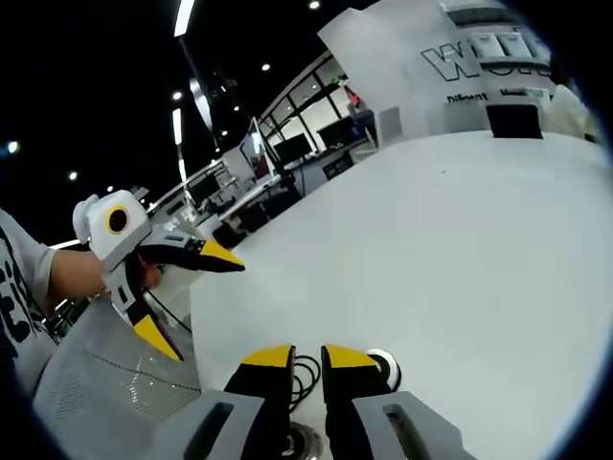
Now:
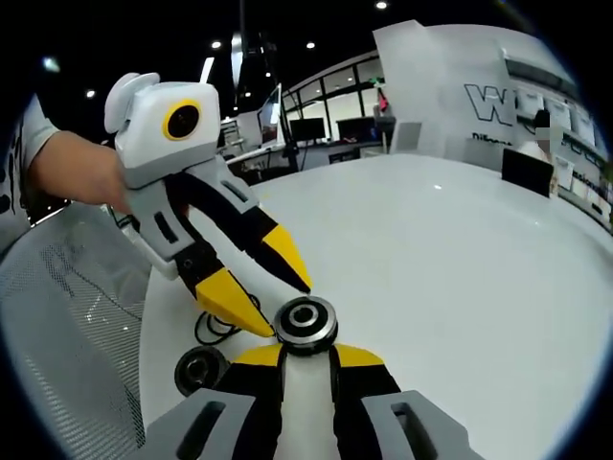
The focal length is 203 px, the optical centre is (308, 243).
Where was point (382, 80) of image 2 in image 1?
[345, 77]
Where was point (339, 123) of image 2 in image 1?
[320, 132]
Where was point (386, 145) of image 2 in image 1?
[372, 139]
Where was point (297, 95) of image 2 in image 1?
[271, 118]
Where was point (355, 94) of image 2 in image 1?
[325, 99]
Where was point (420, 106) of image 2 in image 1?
[390, 90]
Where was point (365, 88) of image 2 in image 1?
[332, 90]
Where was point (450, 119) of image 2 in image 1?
[422, 92]
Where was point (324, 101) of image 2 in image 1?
[298, 115]
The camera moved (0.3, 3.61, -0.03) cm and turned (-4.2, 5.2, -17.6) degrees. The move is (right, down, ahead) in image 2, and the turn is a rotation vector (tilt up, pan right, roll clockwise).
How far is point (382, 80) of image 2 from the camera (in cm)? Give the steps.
Match in image 1: (345, 77)
Lens distortion: too large to triangulate
Estimated depth: about 215.8 cm
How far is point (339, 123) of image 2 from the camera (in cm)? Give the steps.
Match in image 1: (320, 132)
Lens distortion: too large to triangulate
Estimated depth: about 280.0 cm
